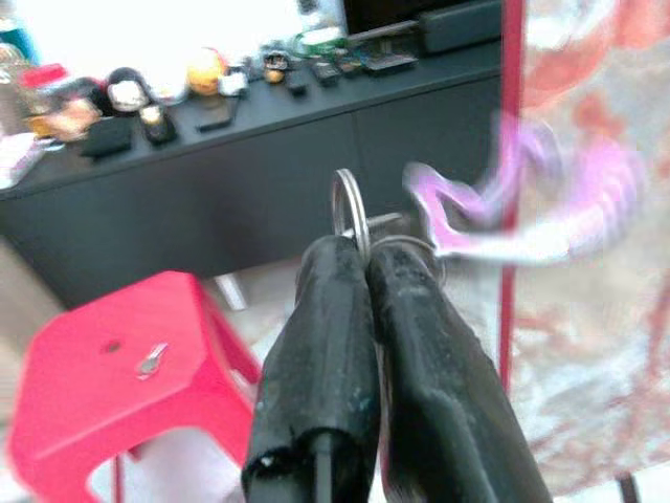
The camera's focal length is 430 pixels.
(1) Does the point at [609, 370] lie beyond 20 cm of the camera?
Solution: yes
(2) Is the point at [121, 127] nearer to the point the photo was taken from than the point at [600, 118]?
Solution: no
(3) Tell me the distance from the viewpoint to the point at [220, 197]. [centimetres]
Solution: The distance between the camera and the point at [220, 197] comes out to 92.9 cm.
(4) Tell me the distance from the viewpoint to the point at [151, 92]. [centimetres]
Solution: Seen from the camera, the point at [151, 92] lies at a depth of 97.6 cm.
(5) does the camera sit more than 40 cm from the point at [76, 202]
Solution: yes
